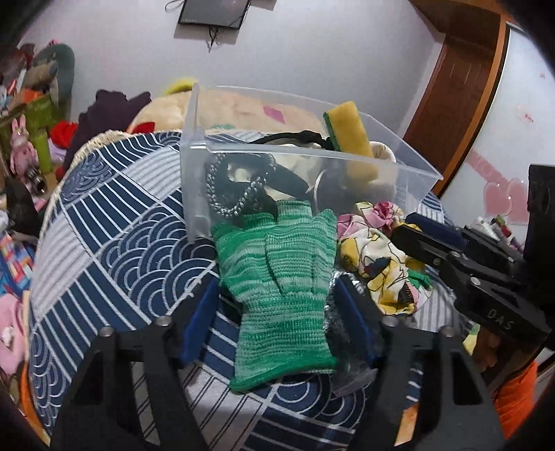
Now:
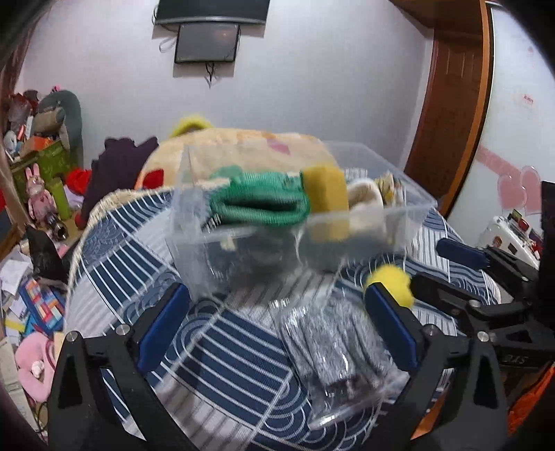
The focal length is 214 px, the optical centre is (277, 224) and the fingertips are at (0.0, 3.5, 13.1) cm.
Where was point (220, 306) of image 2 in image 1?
[219, 250]
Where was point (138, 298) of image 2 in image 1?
[121, 237]
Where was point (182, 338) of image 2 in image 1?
[173, 284]
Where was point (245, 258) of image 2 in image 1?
[259, 192]
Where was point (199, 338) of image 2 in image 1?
[193, 285]
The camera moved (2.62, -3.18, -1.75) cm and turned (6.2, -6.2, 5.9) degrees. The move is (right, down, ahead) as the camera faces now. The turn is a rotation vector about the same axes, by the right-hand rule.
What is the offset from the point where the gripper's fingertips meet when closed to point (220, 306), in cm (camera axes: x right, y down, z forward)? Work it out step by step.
In image 1: (219, 250)
Lens distortion: too large to triangulate
Depth ~ 16.5 cm
Right of the camera ~ -4.8 cm
Down from the camera ~ 6.9 cm
From the fingertips = (right, down, depth) - fingertips = (-4.8, 6.9, 16.5) - (0.0, 3.5, 13.1) = (-4.8, 3.4, 3.4) cm
Between the fingers? no
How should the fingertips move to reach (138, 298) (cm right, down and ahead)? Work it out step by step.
In image 1: (121, 237)
Lens distortion: too large to triangulate
Depth ~ 15.5 cm
Right of the camera ~ -12.6 cm
Down from the camera ~ 6.7 cm
From the fingertips = (right, down, depth) - fingertips = (-12.6, 6.7, 15.5) - (0.0, 3.5, 13.1) = (-12.6, 3.2, 2.4) cm
Between the fingers? no
